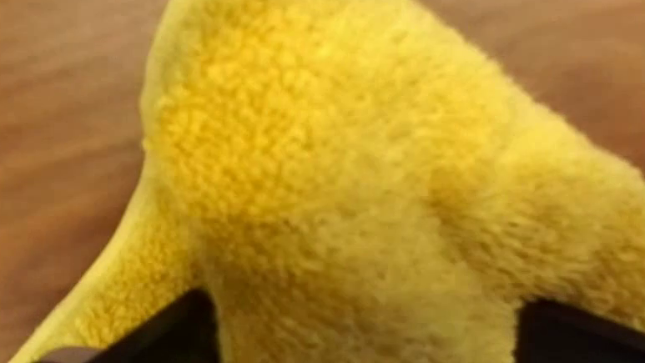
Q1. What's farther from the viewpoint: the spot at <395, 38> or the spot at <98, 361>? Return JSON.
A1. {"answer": "spot at <395, 38>"}

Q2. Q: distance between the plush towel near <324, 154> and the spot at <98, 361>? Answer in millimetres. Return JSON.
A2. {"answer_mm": 63}

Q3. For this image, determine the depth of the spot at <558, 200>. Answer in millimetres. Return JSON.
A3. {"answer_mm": 136}

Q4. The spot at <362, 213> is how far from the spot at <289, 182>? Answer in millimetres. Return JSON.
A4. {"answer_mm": 17}

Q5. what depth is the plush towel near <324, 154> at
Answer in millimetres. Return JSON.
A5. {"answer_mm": 135}

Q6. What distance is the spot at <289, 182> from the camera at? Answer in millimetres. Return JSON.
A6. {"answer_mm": 134}

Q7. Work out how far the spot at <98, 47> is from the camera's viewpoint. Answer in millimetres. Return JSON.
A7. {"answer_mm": 147}

